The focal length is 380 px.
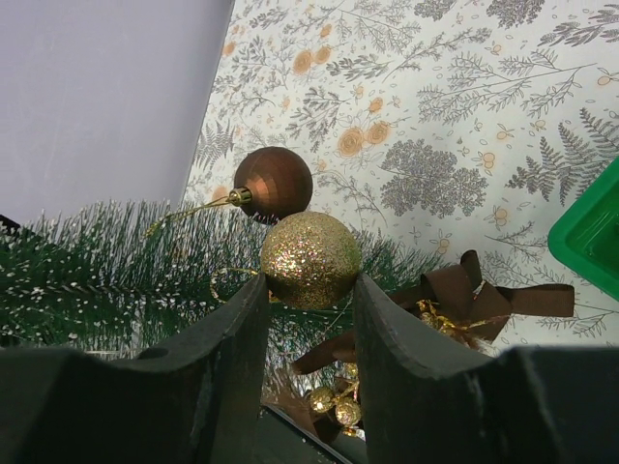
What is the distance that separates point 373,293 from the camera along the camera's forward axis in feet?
0.387

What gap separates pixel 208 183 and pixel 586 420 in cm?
70.9

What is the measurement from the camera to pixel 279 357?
0.640 feet

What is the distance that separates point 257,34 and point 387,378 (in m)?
0.724

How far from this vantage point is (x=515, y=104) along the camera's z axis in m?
0.369

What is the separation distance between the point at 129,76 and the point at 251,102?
0.839 feet

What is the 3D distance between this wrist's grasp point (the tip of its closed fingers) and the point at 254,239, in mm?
72

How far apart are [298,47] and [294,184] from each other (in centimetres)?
46.5

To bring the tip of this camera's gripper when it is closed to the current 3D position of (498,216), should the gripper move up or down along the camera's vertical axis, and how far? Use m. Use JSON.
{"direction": "up", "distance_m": 0.039}

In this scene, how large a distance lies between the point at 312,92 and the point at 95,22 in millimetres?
419

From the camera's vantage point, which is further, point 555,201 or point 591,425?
point 555,201

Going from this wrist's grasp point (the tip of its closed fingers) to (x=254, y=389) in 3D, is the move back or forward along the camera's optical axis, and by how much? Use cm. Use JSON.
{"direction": "back", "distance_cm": 4.1}

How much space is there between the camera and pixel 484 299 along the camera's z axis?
203mm

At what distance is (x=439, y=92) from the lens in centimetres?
42.4

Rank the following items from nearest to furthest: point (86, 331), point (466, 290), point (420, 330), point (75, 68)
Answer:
point (420, 330), point (86, 331), point (466, 290), point (75, 68)

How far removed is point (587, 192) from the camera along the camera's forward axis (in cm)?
26.7

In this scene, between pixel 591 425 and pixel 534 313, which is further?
pixel 534 313

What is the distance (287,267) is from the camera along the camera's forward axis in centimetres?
13.2

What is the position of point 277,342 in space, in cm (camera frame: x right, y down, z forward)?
(-1.8, 5.4, 19.3)

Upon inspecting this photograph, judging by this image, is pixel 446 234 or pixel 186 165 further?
pixel 186 165

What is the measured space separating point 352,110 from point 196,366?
48.5 cm

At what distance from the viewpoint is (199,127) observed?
32.11 inches

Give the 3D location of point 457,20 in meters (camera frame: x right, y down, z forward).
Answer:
(0.164, -0.244, 0.424)

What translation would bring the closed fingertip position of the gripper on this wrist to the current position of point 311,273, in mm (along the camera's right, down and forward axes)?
(1, -6, -17)

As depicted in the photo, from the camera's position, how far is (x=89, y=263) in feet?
0.509

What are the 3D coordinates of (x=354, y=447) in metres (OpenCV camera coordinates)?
(0.046, 0.237, 0.423)

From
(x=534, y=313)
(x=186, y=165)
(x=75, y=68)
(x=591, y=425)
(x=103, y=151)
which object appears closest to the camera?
(x=591, y=425)
